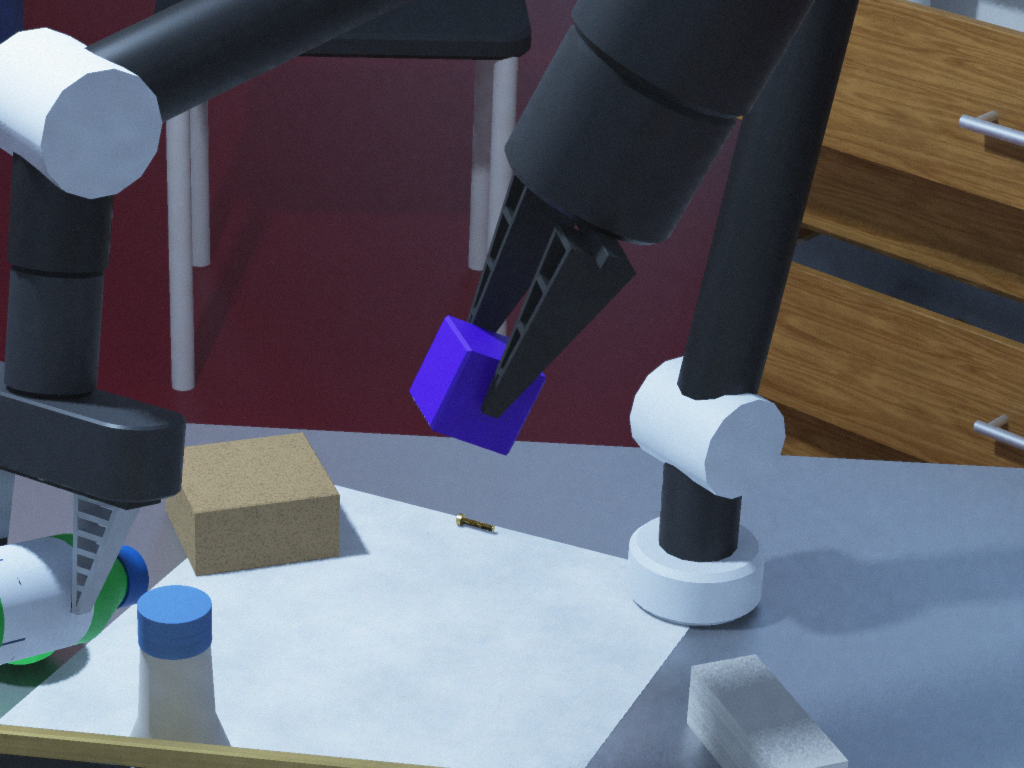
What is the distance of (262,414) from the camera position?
2996 millimetres

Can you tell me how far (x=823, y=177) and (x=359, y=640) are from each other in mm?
1051

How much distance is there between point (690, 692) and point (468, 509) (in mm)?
264

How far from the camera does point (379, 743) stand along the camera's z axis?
1.328 metres

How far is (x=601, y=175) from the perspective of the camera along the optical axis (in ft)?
2.785

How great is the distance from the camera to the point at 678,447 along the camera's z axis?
1407 mm

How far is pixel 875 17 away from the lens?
6.726 feet

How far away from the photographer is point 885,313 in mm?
2250

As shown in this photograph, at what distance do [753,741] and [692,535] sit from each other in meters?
0.186

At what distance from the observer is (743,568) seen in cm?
144.2

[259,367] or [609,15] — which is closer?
[609,15]

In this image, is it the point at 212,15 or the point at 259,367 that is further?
the point at 259,367

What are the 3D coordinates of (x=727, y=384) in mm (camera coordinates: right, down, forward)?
(121, 0, 1399)

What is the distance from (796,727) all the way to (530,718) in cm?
15.1

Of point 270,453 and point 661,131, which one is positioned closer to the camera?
point 661,131

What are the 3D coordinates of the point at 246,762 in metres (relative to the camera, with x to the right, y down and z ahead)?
(-0.100, 0.142, 0.936)

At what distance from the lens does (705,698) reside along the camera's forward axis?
4.363 ft
